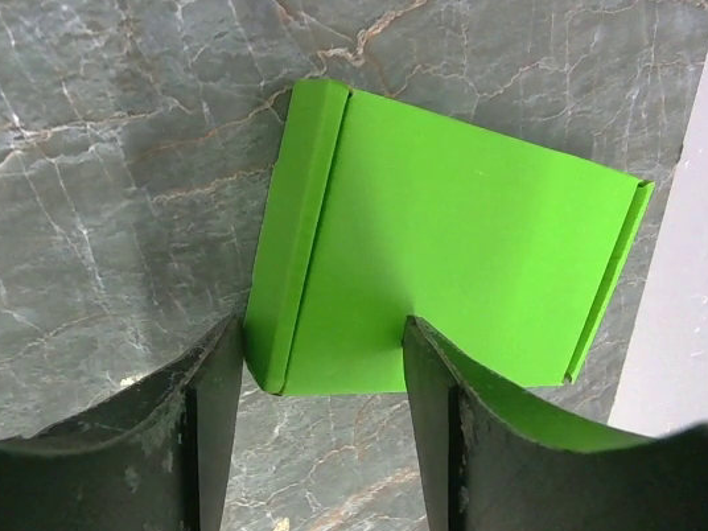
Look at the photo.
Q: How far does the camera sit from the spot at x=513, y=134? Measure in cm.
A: 18
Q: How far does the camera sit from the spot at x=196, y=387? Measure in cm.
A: 9
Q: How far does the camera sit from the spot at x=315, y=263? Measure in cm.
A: 13
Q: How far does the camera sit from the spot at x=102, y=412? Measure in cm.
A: 8
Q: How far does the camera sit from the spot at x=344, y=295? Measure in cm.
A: 14
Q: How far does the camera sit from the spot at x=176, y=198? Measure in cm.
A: 13
